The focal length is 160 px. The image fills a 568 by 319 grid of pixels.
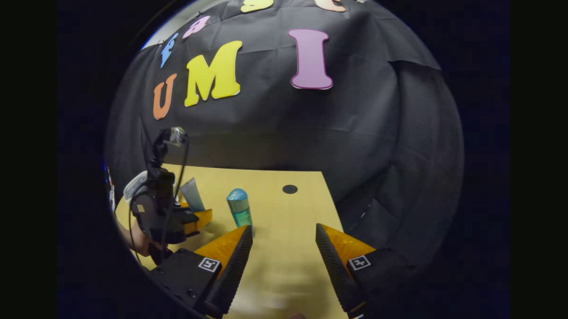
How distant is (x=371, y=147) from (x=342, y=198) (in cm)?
35.8

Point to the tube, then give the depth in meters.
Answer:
[192, 194], 0.263 meters

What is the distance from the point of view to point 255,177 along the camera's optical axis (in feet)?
2.084

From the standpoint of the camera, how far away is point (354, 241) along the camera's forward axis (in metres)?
0.094

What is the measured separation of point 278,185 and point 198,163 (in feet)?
1.627

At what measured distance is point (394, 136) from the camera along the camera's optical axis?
65.6 centimetres

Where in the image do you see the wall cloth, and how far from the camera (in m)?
(359, 129), 0.637 m

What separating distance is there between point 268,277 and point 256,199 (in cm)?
29.9

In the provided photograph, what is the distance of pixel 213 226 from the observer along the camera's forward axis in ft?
1.141

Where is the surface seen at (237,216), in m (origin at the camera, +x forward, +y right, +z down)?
(0.271, -0.091, 0.123)

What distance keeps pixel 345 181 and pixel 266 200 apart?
460 mm

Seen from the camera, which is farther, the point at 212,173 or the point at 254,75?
the point at 212,173

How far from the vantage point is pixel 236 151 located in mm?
703

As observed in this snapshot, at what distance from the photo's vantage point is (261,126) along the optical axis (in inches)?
25.17

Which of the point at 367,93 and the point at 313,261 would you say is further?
the point at 367,93

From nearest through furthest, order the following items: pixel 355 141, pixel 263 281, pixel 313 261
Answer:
1. pixel 263 281
2. pixel 313 261
3. pixel 355 141

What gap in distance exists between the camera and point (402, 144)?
62.6cm

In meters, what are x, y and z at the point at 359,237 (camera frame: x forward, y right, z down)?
(0.928, 0.580, 0.654)

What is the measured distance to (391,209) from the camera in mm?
689
